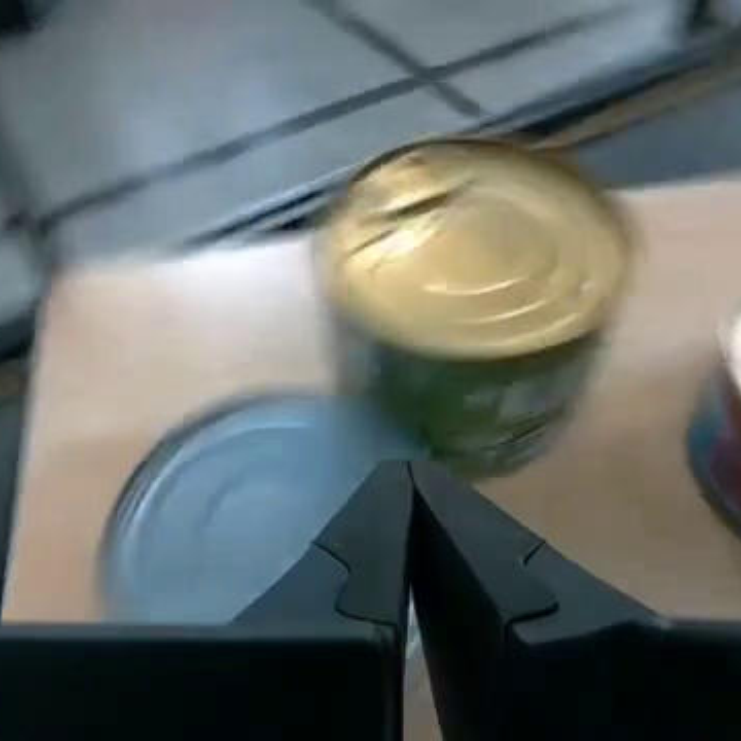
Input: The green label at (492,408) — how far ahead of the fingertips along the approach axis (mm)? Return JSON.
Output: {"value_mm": 68}
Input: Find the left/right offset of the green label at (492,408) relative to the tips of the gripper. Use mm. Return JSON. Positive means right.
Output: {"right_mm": 27}
